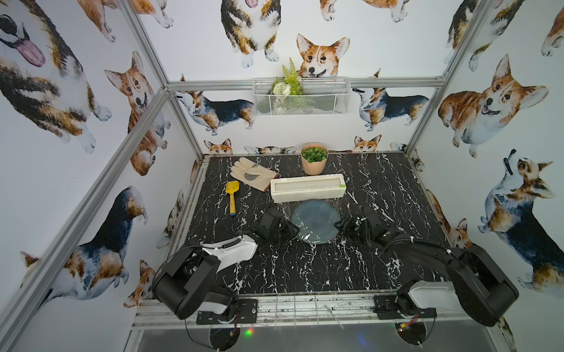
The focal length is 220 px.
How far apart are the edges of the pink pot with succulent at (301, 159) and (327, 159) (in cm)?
12.4
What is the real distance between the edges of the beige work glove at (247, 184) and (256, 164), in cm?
12.3
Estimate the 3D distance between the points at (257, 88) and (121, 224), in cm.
69.4
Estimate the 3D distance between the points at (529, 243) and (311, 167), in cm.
78.4
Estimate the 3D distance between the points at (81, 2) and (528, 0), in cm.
125.1
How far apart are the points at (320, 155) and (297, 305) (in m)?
0.624
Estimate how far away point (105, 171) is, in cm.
61.9
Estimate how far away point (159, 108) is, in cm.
87.5
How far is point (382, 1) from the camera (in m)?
0.752
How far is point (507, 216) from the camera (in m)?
0.707
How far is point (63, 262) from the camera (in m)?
0.483
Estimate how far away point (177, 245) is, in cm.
93.1
